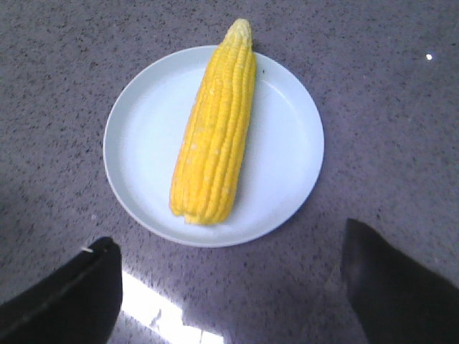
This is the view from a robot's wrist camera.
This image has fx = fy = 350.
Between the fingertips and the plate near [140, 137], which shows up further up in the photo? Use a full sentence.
In the photo, the plate near [140, 137] appears further up.

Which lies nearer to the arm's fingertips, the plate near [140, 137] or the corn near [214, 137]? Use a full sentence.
Of the plate near [140, 137] and the corn near [214, 137], the one the claw is nearest to is the corn.

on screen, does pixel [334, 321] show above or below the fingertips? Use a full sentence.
Pixel [334, 321] appears below the fingertips in the photo.

